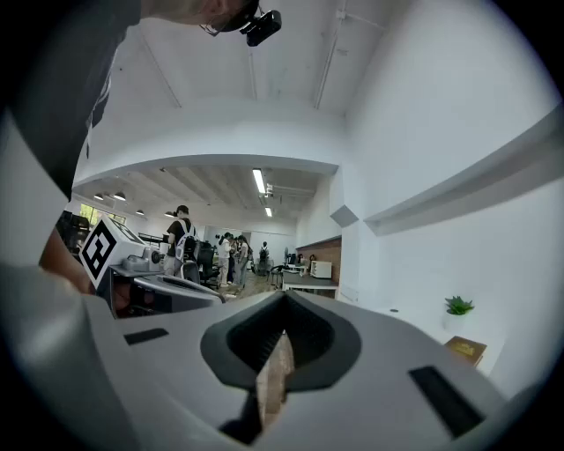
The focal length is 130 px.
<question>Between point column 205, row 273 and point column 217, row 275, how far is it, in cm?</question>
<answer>That's roughly 29.4 centimetres.</answer>
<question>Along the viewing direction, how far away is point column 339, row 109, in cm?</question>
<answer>Somewhere near 148.2 centimetres.</answer>
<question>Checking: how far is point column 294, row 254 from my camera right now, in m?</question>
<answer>Somewhere near 5.095 metres.</answer>
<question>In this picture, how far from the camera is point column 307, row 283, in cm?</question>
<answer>167.6 centimetres.</answer>
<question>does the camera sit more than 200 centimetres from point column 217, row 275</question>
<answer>Yes.</answer>
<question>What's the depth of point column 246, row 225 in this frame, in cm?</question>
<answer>It's about 520.7 centimetres away.</answer>
